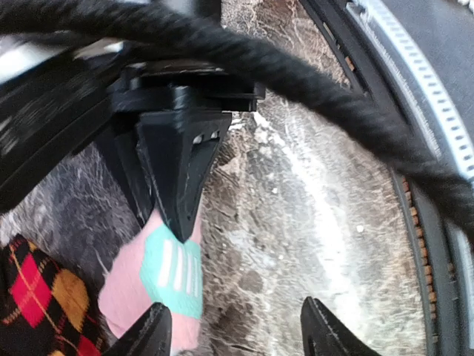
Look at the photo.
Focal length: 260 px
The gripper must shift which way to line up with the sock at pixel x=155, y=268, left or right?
left
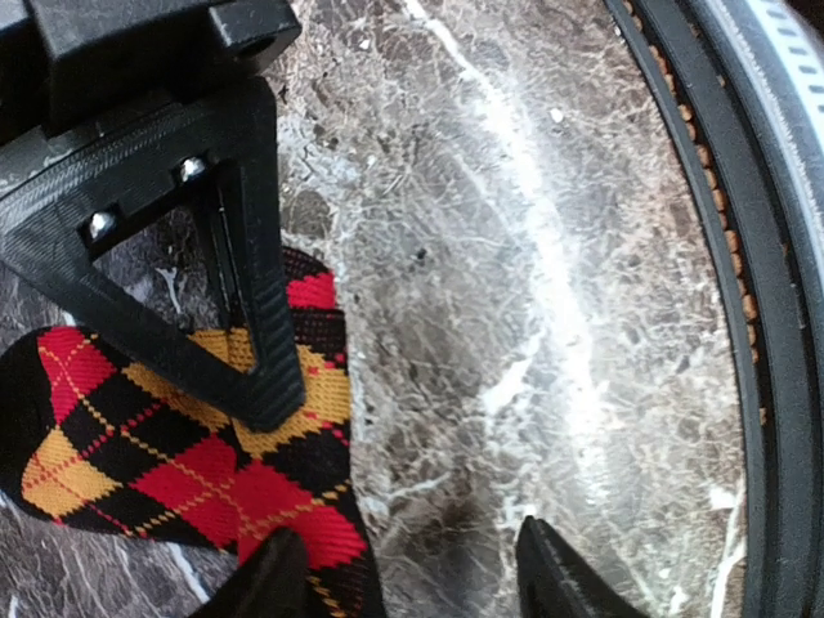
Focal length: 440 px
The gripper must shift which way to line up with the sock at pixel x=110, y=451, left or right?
left
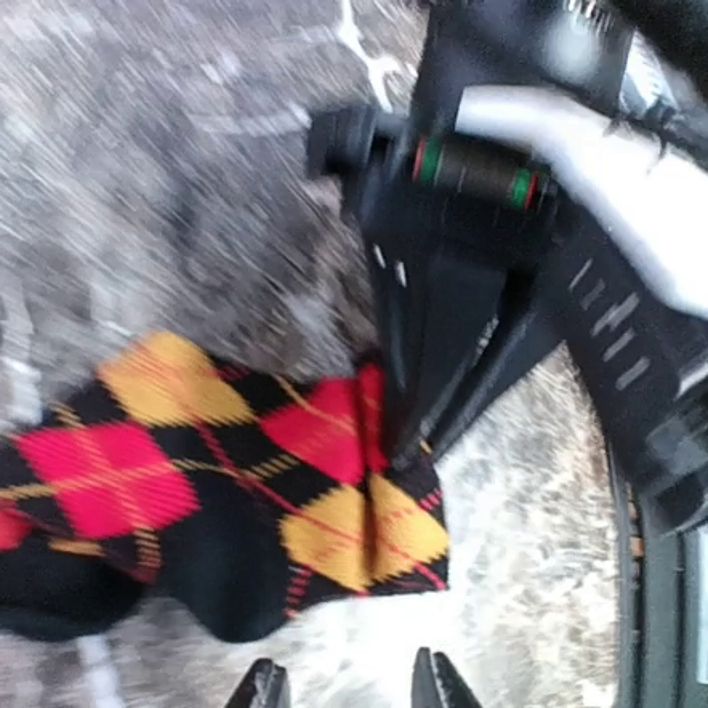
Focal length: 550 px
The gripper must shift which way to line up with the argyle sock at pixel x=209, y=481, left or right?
left
